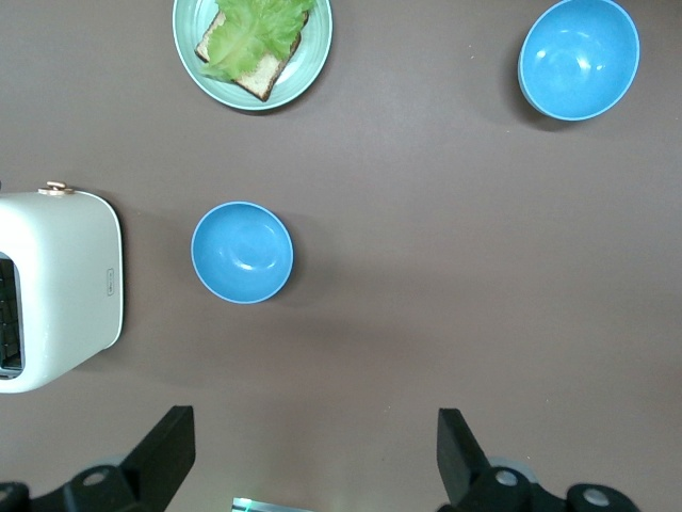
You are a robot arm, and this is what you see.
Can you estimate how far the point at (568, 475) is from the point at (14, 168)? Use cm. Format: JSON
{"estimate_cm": 94.6}
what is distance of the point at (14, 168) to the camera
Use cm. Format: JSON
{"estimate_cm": 58.1}
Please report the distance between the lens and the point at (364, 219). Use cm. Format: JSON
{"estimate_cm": 57.4}
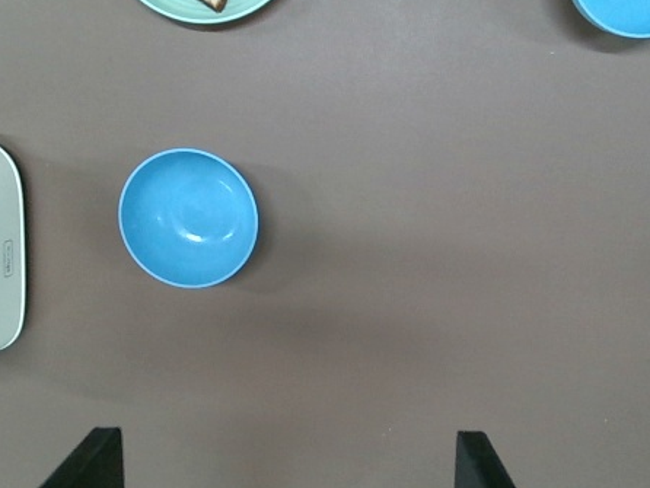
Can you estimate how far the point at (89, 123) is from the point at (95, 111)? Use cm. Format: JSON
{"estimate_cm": 1.4}
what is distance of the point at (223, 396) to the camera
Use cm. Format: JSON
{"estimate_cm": 63.8}
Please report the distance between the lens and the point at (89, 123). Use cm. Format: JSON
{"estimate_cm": 57.4}
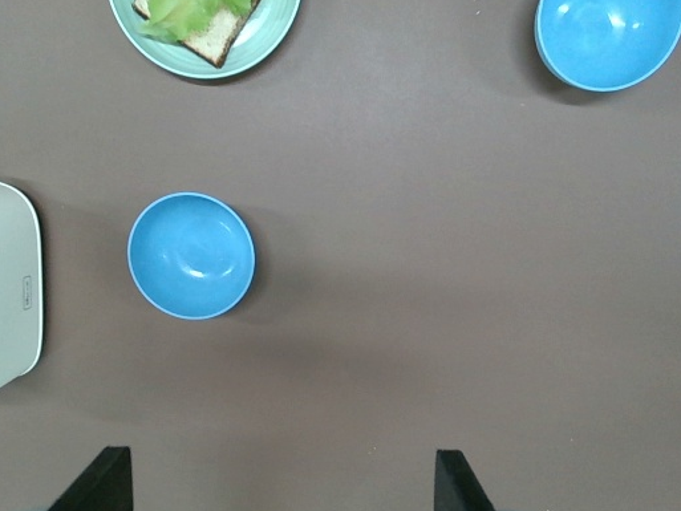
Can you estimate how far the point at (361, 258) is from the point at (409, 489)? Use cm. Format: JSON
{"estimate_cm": 30.1}
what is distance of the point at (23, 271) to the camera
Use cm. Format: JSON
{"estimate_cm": 54.4}
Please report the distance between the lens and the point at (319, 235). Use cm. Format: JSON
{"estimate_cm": 58.0}
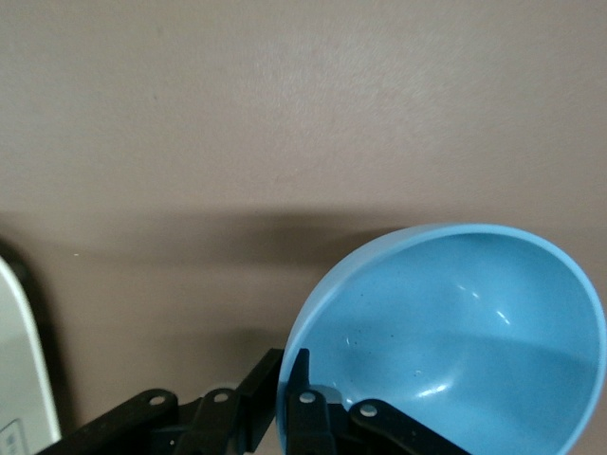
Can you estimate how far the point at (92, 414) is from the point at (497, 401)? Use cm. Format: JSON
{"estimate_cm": 22.7}
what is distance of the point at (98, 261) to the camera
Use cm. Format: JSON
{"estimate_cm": 20.3}
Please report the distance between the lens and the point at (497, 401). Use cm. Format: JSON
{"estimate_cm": 15.4}
